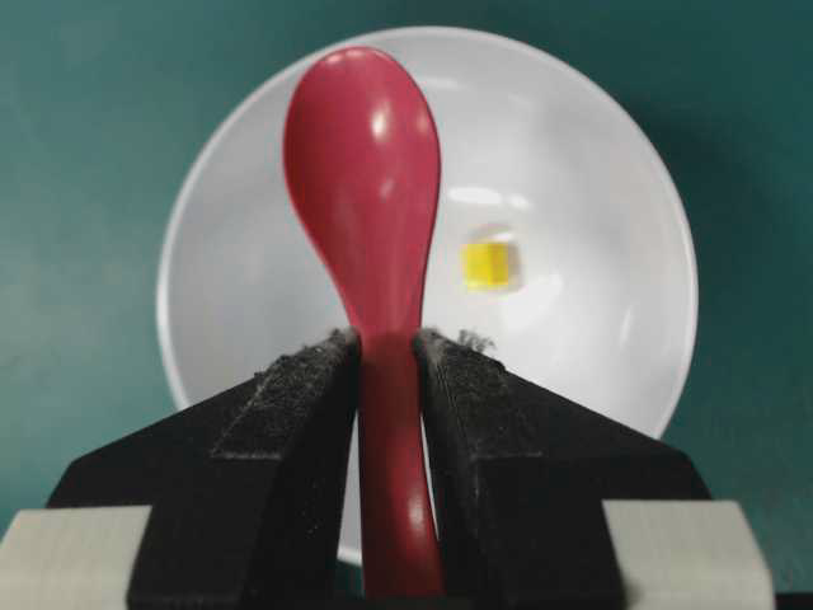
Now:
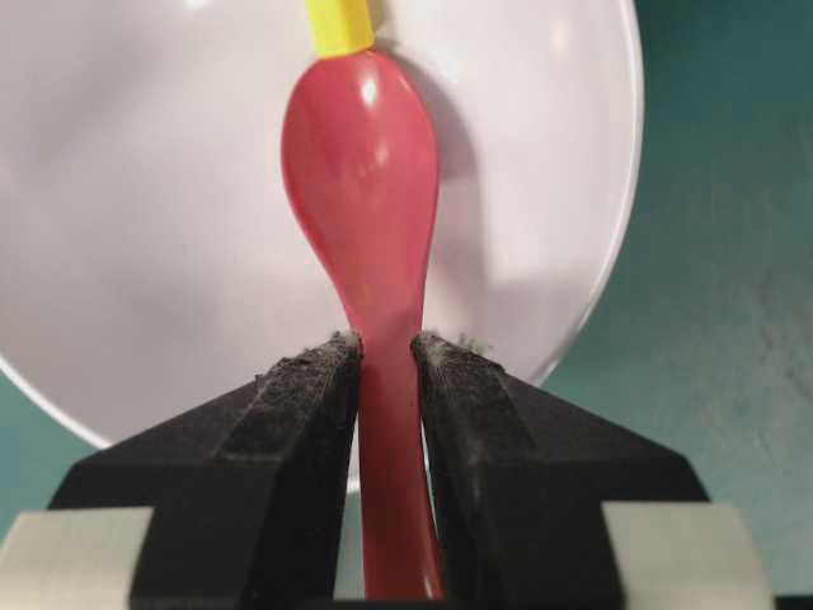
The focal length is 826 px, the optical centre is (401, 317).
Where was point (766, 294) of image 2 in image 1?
[755, 508]
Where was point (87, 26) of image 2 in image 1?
[293, 223]
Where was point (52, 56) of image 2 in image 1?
[267, 237]
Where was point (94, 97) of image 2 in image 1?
[283, 270]
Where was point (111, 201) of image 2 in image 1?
[275, 343]
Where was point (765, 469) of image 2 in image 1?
out of view
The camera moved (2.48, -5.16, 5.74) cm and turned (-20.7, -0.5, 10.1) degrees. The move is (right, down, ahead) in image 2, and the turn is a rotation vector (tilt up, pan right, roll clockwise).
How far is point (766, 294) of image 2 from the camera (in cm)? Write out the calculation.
In image 1: (755, 508)
Lens distortion: small
Without the rotation = (755, 508) rotated by (20.7, 0.5, -10.1) degrees = (764, 141)
Disparity in y = 141 - 294 = -153 px
Pixels from centre = 141 - 317 = -176 px
Depth = (focal length * move down - pixels from centre * move ahead) / disparity = (826 * (-5.16) - (-176) * 5.74) / (-153) = (-4262.16 - (-1010.24)) / (-153) = -3251.92 / (-153) = 21.3 cm
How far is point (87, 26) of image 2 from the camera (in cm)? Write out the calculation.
In image 1: (293, 223)
Lens distortion: small
Without the rotation = (293, 223) rotated by (20.7, 0.5, -10.1) degrees = (244, -82)
Disparity in x = 244 - 87 = 157 px
Pixels from centre = 244 - 401 = -157 px
Depth = (focal length * move right - pixels from centre * move ahead) / disparity = (826 * 2.48 - (-157) * 5.74) / 157 = (2048.48 - (-901.18)) / 157 = 2949.66 / 157 = 18.8 cm
